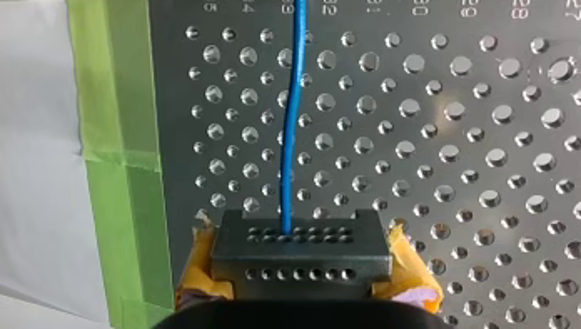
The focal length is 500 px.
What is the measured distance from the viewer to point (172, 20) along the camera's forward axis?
0.840 ft

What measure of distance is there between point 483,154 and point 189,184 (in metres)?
0.16

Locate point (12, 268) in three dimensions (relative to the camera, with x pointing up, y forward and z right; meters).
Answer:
(-0.072, 0.350, -0.194)

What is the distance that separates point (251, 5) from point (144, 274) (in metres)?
0.18

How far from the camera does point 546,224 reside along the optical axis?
0.23 m

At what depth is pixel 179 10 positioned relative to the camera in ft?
0.83

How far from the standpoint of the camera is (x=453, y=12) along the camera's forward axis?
0.22m

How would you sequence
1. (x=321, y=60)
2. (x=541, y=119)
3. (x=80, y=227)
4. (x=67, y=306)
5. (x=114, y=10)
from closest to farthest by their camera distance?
1. (x=541, y=119)
2. (x=321, y=60)
3. (x=114, y=10)
4. (x=80, y=227)
5. (x=67, y=306)

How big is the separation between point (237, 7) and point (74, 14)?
9.5cm

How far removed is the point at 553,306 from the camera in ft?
0.80

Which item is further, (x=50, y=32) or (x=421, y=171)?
(x=50, y=32)

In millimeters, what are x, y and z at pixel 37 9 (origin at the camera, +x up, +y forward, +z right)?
(85, 278, -138)

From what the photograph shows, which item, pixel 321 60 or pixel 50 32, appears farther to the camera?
pixel 50 32

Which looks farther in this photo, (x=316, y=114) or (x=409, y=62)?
(x=316, y=114)

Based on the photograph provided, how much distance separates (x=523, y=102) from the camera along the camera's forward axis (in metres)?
0.22

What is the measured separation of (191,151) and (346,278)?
0.587 ft

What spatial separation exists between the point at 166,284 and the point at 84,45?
148 millimetres

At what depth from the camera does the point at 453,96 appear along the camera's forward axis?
227mm

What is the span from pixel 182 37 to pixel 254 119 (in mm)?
55

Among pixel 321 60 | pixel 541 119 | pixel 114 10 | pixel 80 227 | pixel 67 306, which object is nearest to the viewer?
pixel 541 119

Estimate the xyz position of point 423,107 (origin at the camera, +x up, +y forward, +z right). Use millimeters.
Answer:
(26, 232, 61)

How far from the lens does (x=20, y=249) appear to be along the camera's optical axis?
1.121 ft

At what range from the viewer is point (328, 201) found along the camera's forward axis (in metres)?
0.26
